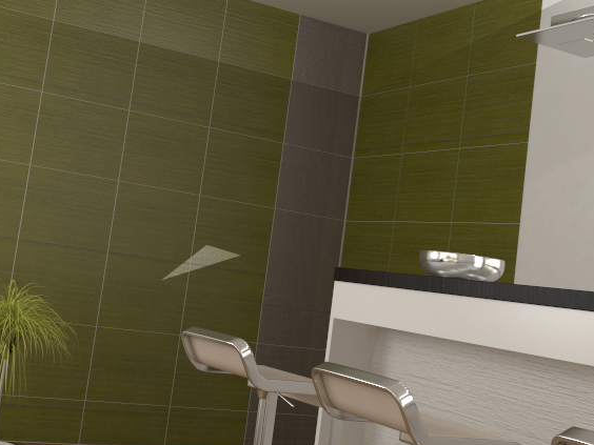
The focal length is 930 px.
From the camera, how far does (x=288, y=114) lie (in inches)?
232

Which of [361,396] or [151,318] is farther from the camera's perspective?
[151,318]

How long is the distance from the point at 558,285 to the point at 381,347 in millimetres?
1221

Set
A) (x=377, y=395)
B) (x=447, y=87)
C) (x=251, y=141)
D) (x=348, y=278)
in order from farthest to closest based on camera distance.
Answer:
(x=251, y=141) > (x=447, y=87) > (x=348, y=278) > (x=377, y=395)

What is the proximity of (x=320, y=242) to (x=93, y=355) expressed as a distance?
1.63 meters

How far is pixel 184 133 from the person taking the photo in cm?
553

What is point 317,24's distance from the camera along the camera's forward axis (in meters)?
5.99

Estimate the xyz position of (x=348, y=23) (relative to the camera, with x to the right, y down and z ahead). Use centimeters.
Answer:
(33, -129, 601)

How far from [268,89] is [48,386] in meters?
2.21

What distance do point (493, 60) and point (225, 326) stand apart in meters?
2.20

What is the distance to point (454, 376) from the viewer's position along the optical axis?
3315mm

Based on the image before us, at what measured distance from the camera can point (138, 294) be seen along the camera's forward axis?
539cm

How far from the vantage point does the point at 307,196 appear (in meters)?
5.96

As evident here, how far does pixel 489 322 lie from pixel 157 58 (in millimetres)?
3155

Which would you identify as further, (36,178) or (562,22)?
(36,178)

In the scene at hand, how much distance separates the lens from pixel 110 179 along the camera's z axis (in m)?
5.29

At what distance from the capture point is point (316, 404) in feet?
10.6

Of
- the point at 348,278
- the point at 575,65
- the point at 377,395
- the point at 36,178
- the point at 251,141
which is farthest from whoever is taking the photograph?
the point at 251,141

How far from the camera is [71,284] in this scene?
204 inches

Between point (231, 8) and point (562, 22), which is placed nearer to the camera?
point (562, 22)

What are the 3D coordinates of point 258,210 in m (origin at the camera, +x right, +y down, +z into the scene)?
(-0.24, -0.07, 5.79)

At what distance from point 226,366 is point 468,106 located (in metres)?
2.69

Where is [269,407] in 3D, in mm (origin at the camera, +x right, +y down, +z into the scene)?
(-103, 670, 3430)
